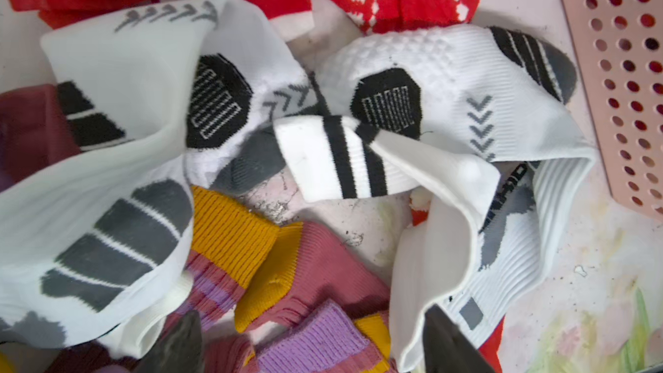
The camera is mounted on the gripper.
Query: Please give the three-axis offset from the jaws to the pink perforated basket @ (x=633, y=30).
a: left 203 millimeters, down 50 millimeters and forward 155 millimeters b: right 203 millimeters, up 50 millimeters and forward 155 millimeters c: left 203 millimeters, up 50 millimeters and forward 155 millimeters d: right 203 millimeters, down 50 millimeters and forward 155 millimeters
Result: b
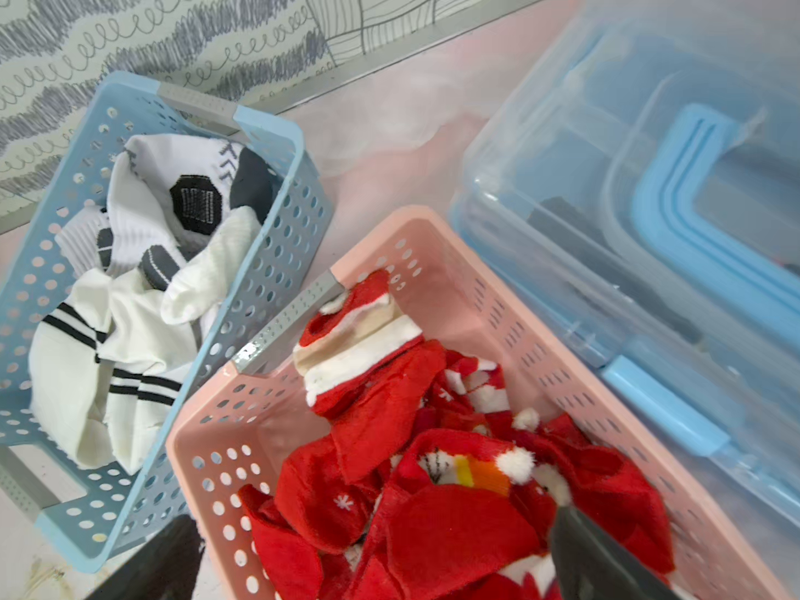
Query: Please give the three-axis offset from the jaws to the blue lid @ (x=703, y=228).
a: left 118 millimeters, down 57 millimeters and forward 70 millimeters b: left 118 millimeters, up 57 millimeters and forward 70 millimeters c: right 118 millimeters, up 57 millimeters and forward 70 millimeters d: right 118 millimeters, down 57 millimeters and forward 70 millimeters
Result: c
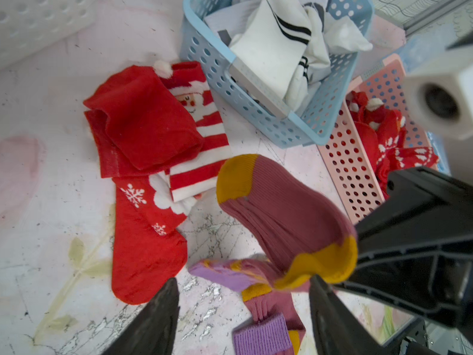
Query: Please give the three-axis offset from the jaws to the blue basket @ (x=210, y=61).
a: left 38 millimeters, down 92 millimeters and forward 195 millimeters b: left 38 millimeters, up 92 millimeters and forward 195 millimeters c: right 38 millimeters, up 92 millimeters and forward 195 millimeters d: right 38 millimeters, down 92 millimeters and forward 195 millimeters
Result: b
